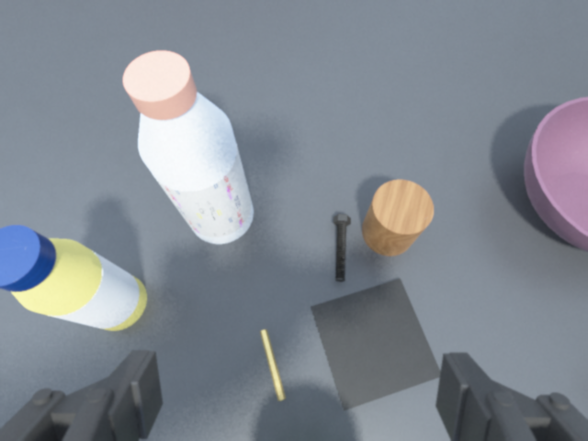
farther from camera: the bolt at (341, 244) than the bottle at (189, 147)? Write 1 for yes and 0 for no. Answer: 1
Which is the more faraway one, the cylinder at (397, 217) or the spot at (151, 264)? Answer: the spot at (151, 264)
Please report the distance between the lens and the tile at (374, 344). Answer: 26.3cm
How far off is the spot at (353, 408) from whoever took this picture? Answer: 24.9cm
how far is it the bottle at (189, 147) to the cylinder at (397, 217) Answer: 14.4cm
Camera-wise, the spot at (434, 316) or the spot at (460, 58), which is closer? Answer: the spot at (434, 316)
